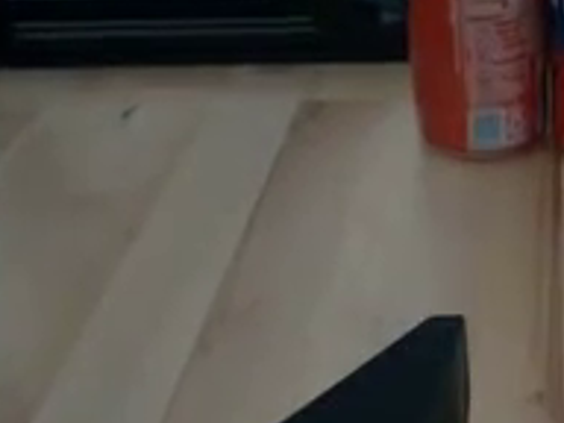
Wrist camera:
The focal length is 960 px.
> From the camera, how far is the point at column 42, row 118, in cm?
around 55.1 centimetres
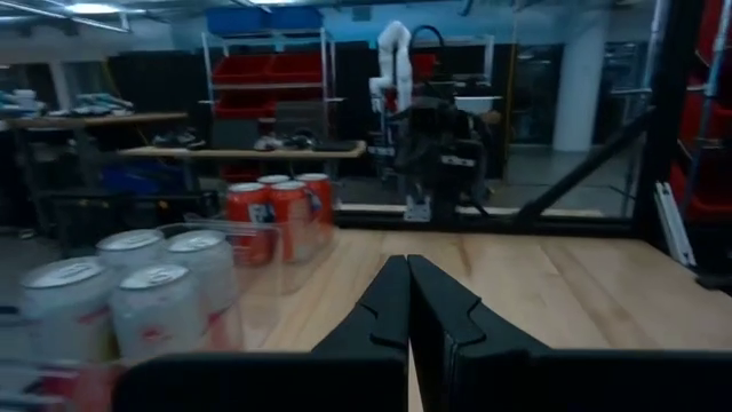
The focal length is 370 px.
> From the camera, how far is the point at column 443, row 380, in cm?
around 6.9 centimetres
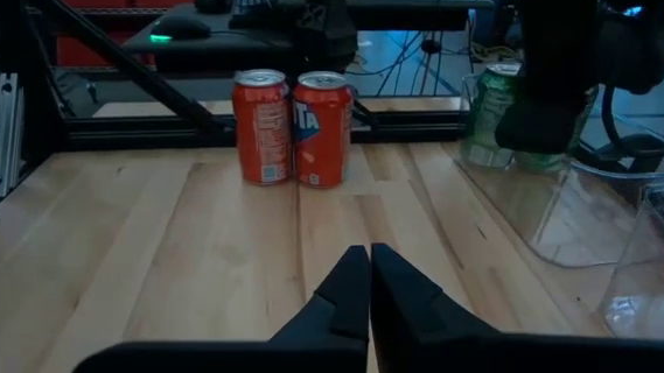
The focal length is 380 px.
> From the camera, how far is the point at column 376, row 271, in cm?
around 8.6 centimetres
